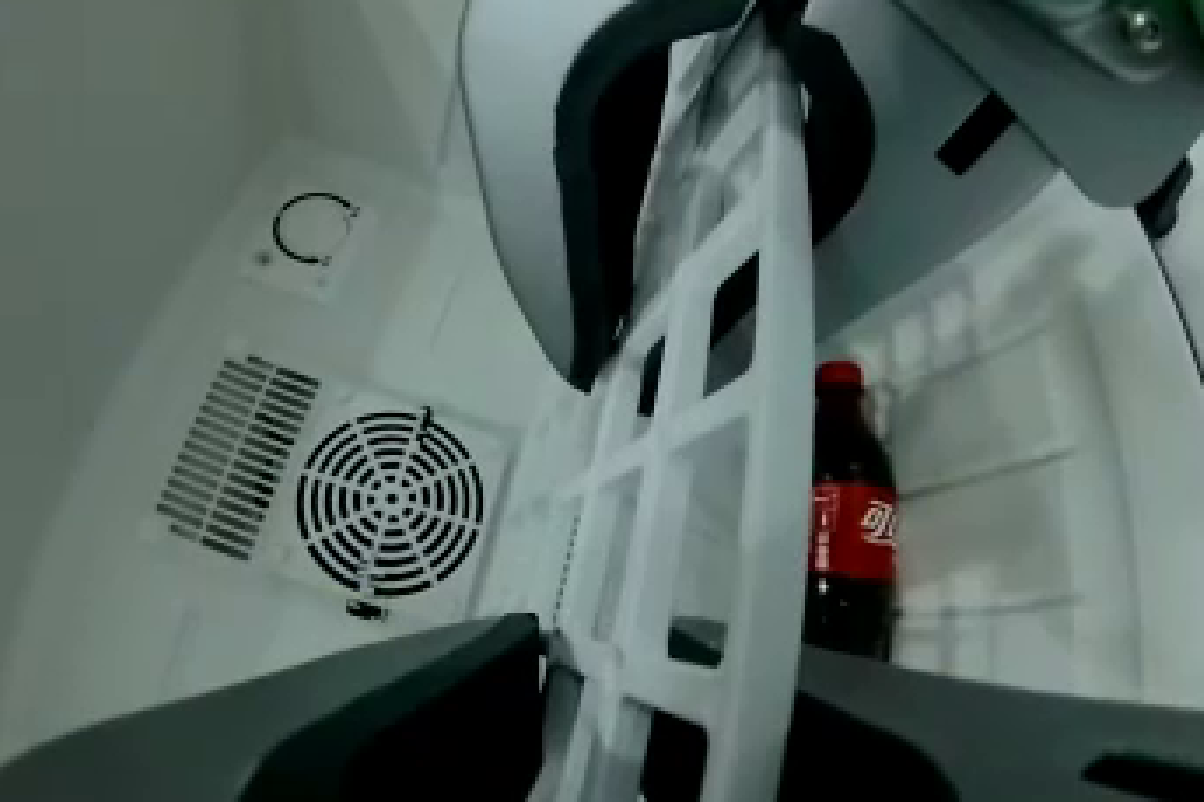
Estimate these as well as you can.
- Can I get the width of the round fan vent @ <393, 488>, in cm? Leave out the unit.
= 7.9
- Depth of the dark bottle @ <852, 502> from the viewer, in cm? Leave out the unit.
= 23.8
